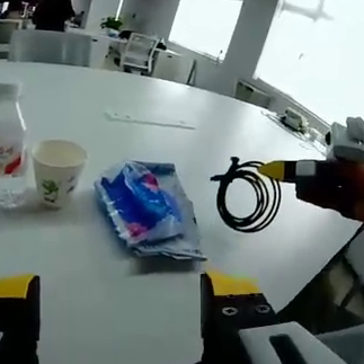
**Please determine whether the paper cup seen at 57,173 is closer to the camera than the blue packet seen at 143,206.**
Yep

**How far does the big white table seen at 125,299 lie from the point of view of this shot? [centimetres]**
24.6 cm

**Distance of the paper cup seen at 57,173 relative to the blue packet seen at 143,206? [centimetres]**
12.6 cm

